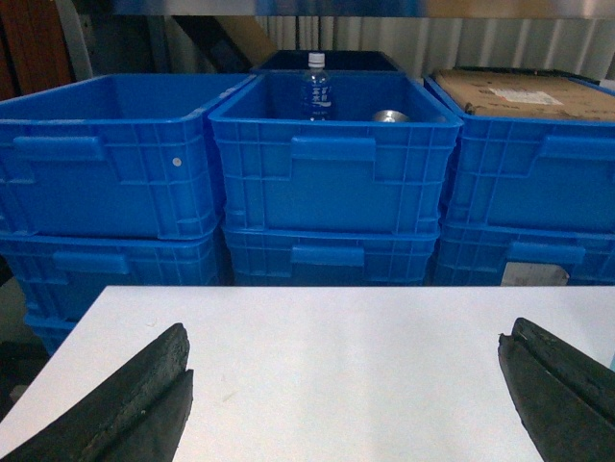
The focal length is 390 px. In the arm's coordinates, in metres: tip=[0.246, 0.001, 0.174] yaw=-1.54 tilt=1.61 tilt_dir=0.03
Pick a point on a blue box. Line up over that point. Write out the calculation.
Blue box: at (349, 173)
Going straight down, the gripper lands: below the picture
Gap right in the picture ~ 0.036 m
Gap up in the picture ~ 0.401 m
Picture right, in the arm's axes = (cos(yaw), sin(yaw)) = (cos(-1.54), sin(-1.54)) = (0.031, -1.000)
Picture up, in the arm's axes = (-sin(yaw), cos(yaw)) = (1.000, 0.031)
Move = gap right * picture right + gap up * picture up = 0.036 * (0.031, -1.000) + 0.401 * (1.000, 0.031) = (0.402, -0.024) m
Goal = tip + move = (0.246, 0.001) + (0.402, -0.024) = (0.648, -0.023) m
Distance to move = sqrt(0.402**2 + (-0.024)**2) = 0.403 m
Already lined up (within 0.02 m)? 0.403 >= 0.02, so no
